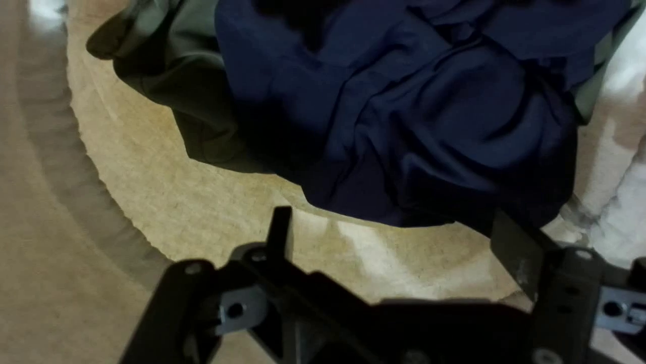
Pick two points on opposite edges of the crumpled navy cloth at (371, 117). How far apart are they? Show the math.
Real span ≈ 22.8 cm
Endpoints: (237, 117), (578, 117)
Span in the image = 578 - 237 = 341 px
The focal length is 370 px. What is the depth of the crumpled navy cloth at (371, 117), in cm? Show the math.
Distance = focal length · real span / span in the image = 370 · 22.8 / 341 = 24.7 cm
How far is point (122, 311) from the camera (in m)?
0.202
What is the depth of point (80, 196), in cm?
19.8
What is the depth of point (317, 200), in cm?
30.2
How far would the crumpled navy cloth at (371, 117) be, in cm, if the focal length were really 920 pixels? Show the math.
Distance = focal length · real span / span in the image = 920 · 22.8 / 341 = 61.5 cm
